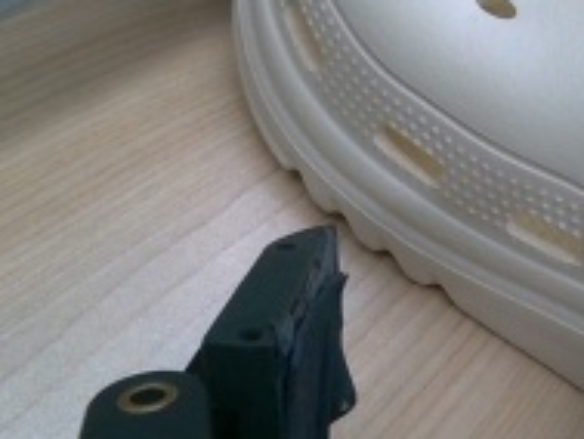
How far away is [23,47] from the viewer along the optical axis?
0.195 m

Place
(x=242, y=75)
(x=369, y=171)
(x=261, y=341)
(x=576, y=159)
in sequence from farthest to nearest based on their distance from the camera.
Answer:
(x=242, y=75), (x=369, y=171), (x=576, y=159), (x=261, y=341)

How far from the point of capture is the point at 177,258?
0.567ft

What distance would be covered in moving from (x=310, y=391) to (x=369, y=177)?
86mm

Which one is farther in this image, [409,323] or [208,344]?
[409,323]

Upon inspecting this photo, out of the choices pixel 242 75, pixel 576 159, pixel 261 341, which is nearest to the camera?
pixel 261 341

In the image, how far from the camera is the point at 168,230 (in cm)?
17.6

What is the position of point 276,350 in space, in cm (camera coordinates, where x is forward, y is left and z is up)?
(7.3, 0.1, -1.4)

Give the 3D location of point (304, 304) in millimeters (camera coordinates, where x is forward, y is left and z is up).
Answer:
(84, -2, -11)

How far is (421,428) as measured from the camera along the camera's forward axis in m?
0.159

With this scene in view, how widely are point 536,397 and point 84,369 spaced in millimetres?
109

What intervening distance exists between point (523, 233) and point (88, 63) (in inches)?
4.88

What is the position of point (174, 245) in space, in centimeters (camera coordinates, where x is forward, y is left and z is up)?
(17.4, 2.8, -0.7)

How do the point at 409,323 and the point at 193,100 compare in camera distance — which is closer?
the point at 409,323

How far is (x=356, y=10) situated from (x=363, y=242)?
2.26 inches

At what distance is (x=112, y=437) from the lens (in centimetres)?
6.8

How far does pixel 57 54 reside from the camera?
196 mm

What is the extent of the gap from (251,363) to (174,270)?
10.0 centimetres

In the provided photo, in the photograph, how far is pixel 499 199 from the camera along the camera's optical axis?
0.143 m

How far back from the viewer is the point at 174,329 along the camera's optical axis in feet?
0.540

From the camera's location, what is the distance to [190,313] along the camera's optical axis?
0.547 feet

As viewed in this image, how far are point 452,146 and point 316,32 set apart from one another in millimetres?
41

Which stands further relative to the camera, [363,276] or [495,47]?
[363,276]
